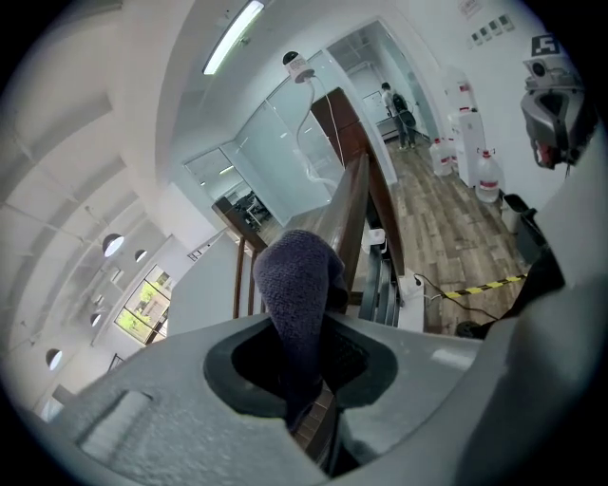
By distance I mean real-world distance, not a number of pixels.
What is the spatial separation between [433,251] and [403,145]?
3695 mm

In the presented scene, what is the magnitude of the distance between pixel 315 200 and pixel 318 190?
27.0 cm

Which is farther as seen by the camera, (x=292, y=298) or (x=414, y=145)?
(x=414, y=145)

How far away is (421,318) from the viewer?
2.162 feet

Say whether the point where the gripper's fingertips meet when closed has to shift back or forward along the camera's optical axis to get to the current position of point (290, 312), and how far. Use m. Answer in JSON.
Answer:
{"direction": "back", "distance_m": 0.031}

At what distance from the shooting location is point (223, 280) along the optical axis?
4.615 feet

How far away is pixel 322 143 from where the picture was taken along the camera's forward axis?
2.173 m

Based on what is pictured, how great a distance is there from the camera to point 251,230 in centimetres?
157.5

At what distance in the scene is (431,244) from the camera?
1.024m

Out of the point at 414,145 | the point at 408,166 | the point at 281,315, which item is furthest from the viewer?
the point at 414,145

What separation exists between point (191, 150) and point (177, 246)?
4556mm

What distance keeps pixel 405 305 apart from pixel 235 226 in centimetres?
164.0

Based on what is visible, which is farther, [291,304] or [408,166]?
[408,166]

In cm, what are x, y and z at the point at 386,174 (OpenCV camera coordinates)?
(141.7, -112.3, 207.8)

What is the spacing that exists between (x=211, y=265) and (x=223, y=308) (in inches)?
19.27

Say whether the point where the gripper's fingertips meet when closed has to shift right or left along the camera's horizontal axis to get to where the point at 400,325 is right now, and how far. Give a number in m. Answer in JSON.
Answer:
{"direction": "right", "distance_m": 0.596}

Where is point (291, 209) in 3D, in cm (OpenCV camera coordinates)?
(-26.2, -79.2, 352.2)

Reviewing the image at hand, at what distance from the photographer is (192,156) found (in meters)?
2.019

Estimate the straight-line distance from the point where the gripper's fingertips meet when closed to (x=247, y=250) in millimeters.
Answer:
1663

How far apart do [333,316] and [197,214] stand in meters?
2.839

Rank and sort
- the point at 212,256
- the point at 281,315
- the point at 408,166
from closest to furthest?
the point at 281,315
the point at 212,256
the point at 408,166

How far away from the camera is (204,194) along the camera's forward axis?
7.123 ft

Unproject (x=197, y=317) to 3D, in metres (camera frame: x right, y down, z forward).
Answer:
(-1.034, 0.761, 1.136)

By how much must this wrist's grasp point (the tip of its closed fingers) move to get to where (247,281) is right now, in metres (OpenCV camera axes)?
(-0.636, 0.419, 1.464)

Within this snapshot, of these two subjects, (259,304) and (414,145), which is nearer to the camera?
(259,304)

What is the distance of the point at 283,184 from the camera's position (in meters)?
3.085

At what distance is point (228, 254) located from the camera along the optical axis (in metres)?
1.491
